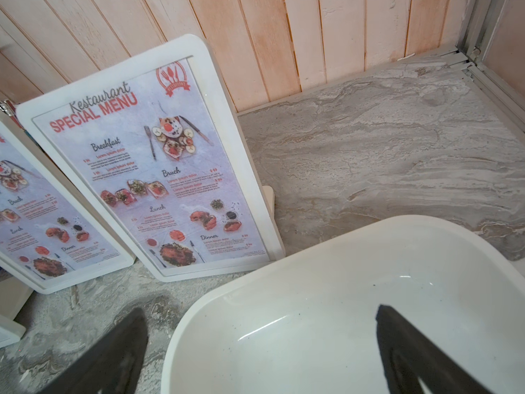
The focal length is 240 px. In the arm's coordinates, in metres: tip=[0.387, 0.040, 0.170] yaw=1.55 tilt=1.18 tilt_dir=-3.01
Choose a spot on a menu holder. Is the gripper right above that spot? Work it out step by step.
Menu holder: pixel (138, 130)
Spot straight below the gripper: (322, 362)
Gap right in the image ≈ -0.100 m
Gap up in the image ≈ 0.130 m
Image right, in the arm's axes = (cos(yaw), sin(yaw)) = (cos(1.55), sin(1.55)) = (0.021, 1.000)
Image up, in the arm's axes = (-sin(yaw), cos(yaw)) = (-1.000, 0.021)
Move = gap right × image right + gap up × image up = -0.100 × (0.021, 1.000) + 0.130 × (-1.000, 0.021) = (-0.132, -0.097) m
Goal = tip + move = (0.387, 0.040) + (-0.132, -0.097) = (0.255, -0.057) m
Distance to move = √((-0.132)² + (-0.097)²) = 0.164 m
Lined up (within 0.02 m)? 0.164 ≥ 0.02, so no
